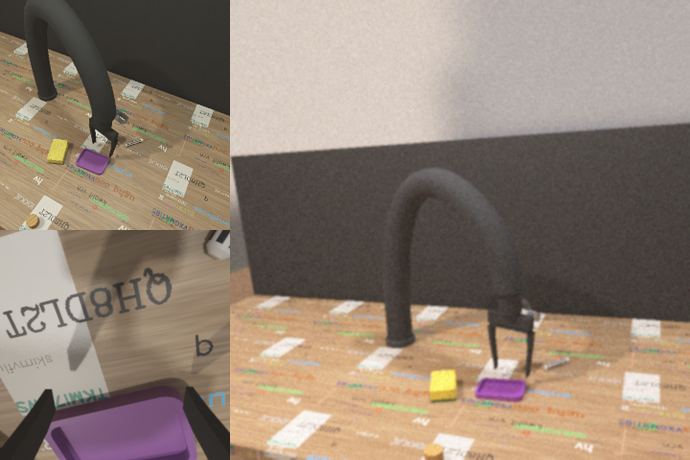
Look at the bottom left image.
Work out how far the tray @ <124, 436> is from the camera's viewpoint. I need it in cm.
17.0 cm from the camera.

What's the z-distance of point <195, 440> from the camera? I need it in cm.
Maybe 17.2 cm.

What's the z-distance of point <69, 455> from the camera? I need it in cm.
I'd say 17.7 cm.

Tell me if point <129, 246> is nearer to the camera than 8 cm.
no

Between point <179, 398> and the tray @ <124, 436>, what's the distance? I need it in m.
They're about 0.061 m apart.

